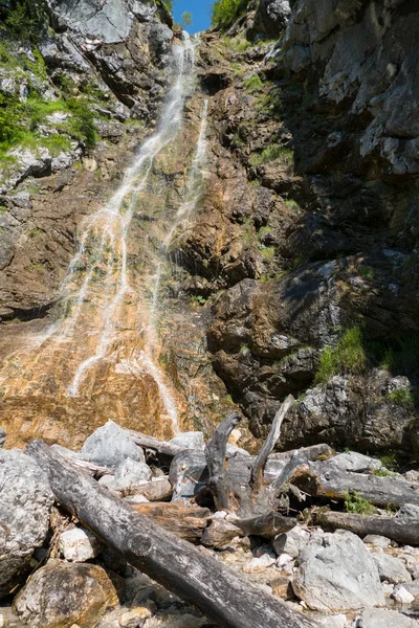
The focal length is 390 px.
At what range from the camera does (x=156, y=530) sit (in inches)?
110

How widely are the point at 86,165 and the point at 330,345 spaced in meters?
11.3

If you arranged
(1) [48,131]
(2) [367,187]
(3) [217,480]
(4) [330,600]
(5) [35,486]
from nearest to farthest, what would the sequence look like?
(4) [330,600] < (5) [35,486] < (3) [217,480] < (2) [367,187] < (1) [48,131]

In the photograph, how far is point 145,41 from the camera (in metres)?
18.8

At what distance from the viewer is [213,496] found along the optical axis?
13.5 feet

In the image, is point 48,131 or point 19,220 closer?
point 19,220

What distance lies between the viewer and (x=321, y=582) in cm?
274

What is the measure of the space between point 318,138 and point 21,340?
9.86 metres

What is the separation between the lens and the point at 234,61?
705 inches

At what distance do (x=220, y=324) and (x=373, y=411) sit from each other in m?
3.99

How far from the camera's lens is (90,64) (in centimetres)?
1719

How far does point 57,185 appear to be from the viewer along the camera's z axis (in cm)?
1252

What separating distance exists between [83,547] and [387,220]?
340 inches

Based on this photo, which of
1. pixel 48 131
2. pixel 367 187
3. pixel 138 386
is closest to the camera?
pixel 138 386

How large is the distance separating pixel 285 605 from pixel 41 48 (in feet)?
66.0

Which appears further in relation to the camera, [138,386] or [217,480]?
[138,386]

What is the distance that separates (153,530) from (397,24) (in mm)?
11779

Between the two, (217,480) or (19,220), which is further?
(19,220)

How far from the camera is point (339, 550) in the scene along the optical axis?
2.93 meters

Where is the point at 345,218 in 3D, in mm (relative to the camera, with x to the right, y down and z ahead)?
(3261, -2304, 9461)

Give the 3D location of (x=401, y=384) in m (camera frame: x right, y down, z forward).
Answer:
(2.94, 1.08, 6.03)

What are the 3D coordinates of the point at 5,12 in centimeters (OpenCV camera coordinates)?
(-794, -1178, 1534)

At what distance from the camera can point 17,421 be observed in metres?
6.62
